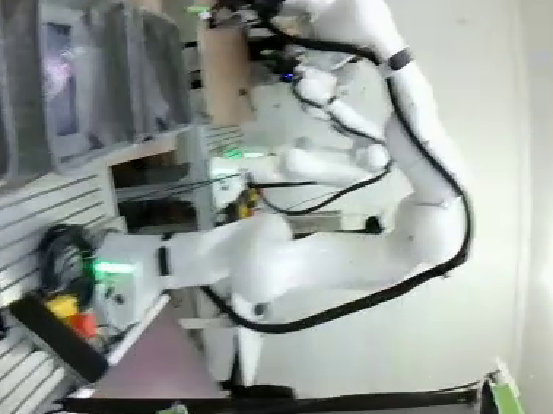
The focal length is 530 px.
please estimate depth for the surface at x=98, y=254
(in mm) 1004 mm
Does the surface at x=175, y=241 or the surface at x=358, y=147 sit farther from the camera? the surface at x=358, y=147
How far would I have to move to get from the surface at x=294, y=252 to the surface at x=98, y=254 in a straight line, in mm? 389 mm
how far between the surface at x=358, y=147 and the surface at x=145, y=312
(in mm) 1324 mm
